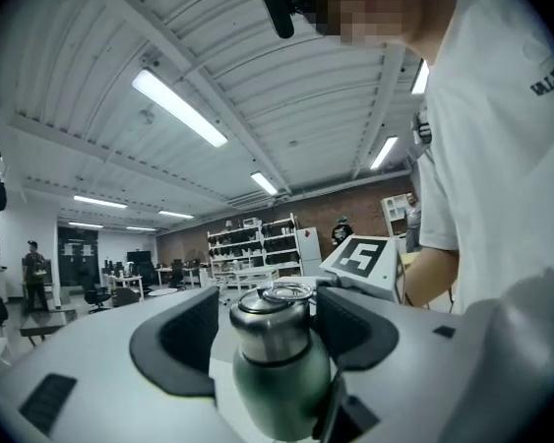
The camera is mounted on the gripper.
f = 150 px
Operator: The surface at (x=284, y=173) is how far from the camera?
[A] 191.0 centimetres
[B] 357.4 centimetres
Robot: B
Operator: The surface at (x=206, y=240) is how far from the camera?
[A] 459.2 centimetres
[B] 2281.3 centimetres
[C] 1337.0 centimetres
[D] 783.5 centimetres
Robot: A
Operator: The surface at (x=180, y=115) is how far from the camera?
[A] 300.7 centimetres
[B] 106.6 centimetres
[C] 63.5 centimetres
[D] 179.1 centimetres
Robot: B
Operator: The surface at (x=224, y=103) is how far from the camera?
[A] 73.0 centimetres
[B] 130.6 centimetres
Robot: B
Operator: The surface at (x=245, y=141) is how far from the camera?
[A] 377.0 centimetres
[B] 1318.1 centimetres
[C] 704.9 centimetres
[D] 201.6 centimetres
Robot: D
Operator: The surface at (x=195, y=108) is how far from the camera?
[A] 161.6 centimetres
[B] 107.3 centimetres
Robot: B
